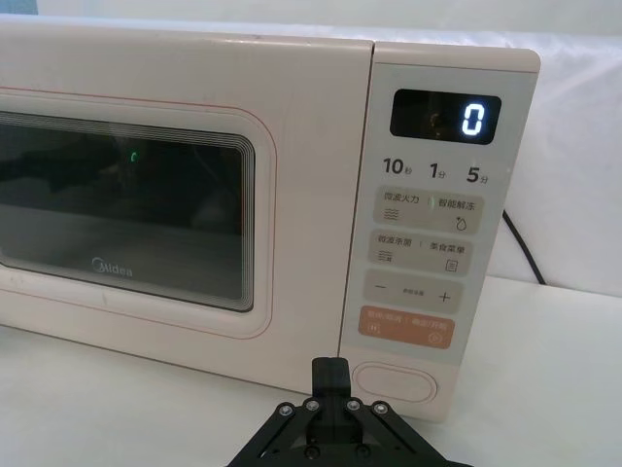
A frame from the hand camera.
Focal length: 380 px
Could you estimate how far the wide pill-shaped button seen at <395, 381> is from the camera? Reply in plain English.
The camera sees the wide pill-shaped button seen at <395, 381> at a depth of 26.3 cm.
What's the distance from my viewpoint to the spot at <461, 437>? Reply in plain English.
From where the picture was taken, the spot at <461, 437> is about 28.1 cm away.
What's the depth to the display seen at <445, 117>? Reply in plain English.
The camera is separated from the display seen at <445, 117> by 19.6 cm.
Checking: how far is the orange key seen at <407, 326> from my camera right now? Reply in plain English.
The depth of the orange key seen at <407, 326> is 24.5 cm.
